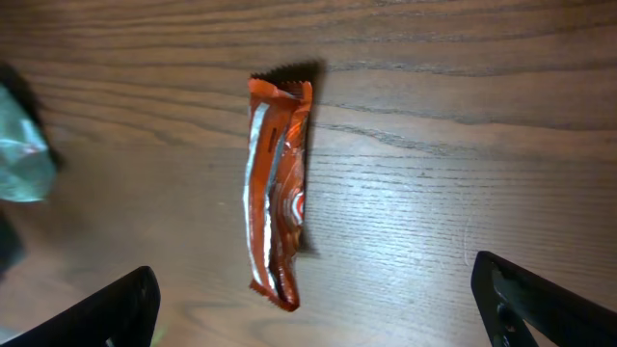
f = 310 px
Measured at the fingertips, my distance to the mint-green packet seen at [26, 164] is 34.1 cm.
Measured from the fingertips, the orange snack bar seen at [281, 99] is 12.0 cm away.
